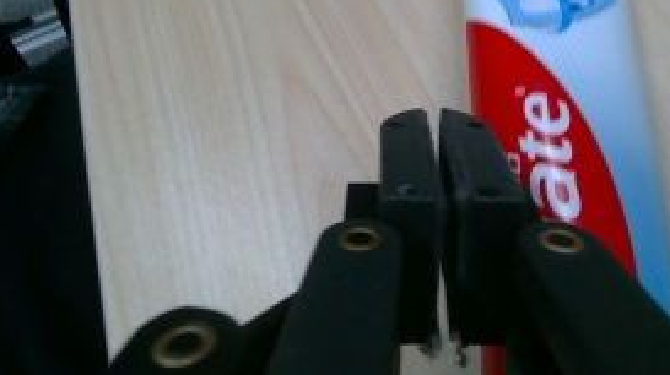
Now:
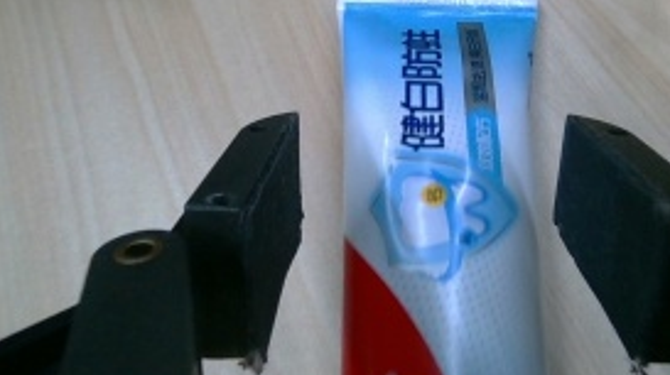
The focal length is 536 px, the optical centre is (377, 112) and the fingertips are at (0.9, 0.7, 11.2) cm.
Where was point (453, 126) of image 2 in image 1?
out of view
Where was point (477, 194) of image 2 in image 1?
out of view
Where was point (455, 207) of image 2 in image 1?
out of view
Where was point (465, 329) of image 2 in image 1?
[579, 60]
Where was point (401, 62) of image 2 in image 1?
out of view
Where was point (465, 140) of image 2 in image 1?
out of view
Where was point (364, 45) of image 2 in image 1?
out of view
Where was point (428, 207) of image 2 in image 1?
out of view
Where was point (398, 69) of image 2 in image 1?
out of view
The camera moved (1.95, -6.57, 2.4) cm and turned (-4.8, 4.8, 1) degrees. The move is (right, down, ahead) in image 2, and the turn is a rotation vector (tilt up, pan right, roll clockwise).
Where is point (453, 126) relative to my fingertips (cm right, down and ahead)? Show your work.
Same point in image 1: out of view, so can't triangulate
Depth ≈ 12.8 cm
Right of the camera = (x − centre x) × depth / focal length = (453 − 377) × 12.8 / 536 = 1.8 cm
Down from the camera = (y − centre y) × depth / focal length = (126 − 112) × 12.8 / 536 = 0.3 cm
From the fingertips = (right, down, depth) − fingertips = (1.8, 0.3, 12.8) − (0.9, 0.7, 11.2) = (0.9, -0.4, 1.6) cm
Between the fingers? no
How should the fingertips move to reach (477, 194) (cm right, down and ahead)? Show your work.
Same point in image 1: out of view, so can't triangulate
Depth ≈ 11.9 cm
Right of the camera = (x − centre x) × depth / focal length = (477 − 377) × 11.9 / 536 = 2.2 cm
Down from the camera = (y − centre y) × depth / focal length = (194 − 112) × 11.9 / 536 = 1.8 cm
From the fingertips = (right, down, depth) − fingertips = (2.2, 1.8, 11.9) − (0.9, 0.7, 11.2) = (1.3, 1.1, 0.7) cm
Between the fingers? maybe
